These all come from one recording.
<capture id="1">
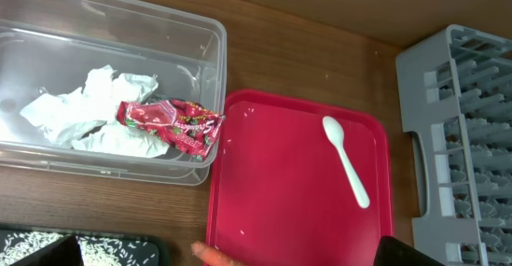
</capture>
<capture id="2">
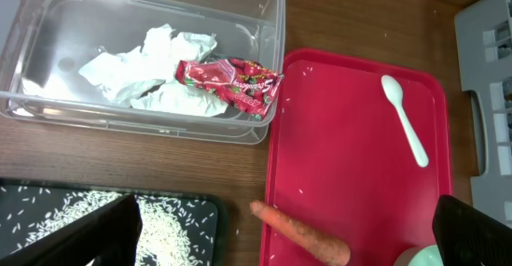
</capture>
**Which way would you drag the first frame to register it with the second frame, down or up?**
up

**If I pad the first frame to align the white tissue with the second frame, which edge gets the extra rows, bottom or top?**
bottom

